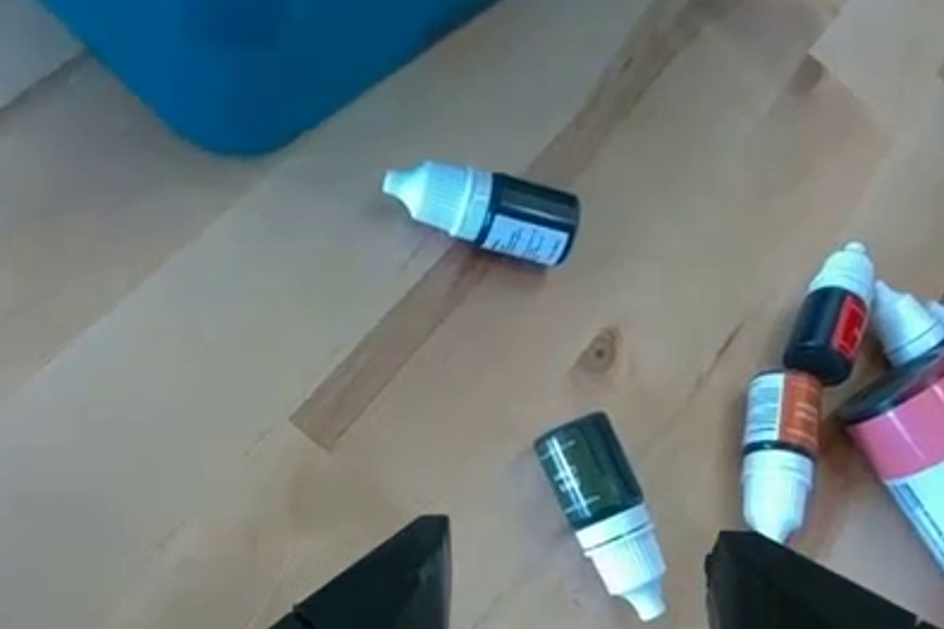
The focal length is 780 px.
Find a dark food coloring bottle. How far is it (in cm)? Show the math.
Position in the image: (491, 209)
Edge pixels: (386, 181), (575, 234)
Span in pixels = sqrt((575 - 386)**2 + (234 - 181)**2) = 196 px
Actual span ~ 4.8 cm
Depth = focal length * actual span / span in pixels = 780 * 4.8 / 196 = 19.1 cm
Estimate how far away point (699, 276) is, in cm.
22.5
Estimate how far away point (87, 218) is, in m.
0.170
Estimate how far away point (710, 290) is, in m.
0.225
